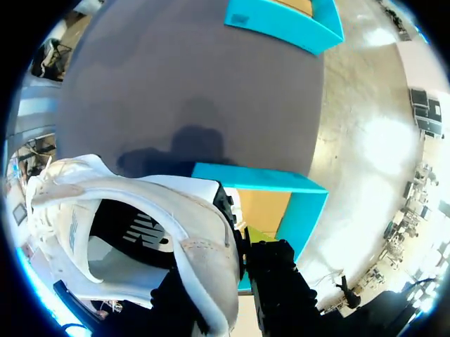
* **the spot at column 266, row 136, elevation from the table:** 0.000 m.
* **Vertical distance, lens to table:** 0.368 m.
